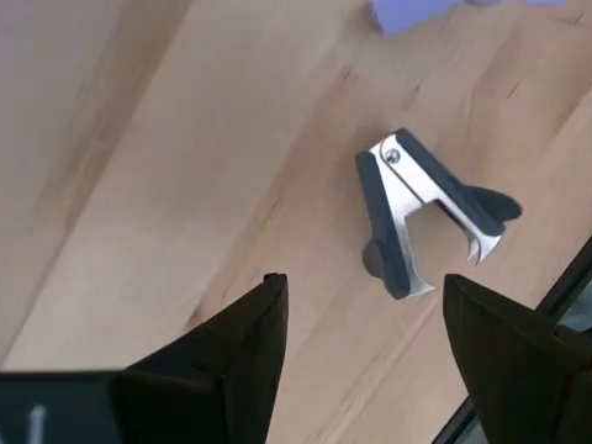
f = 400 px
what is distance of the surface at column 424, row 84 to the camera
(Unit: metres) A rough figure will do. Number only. 0.14
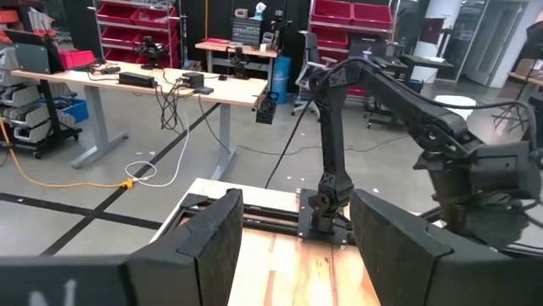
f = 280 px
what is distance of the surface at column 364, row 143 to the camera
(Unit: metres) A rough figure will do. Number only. 3.36
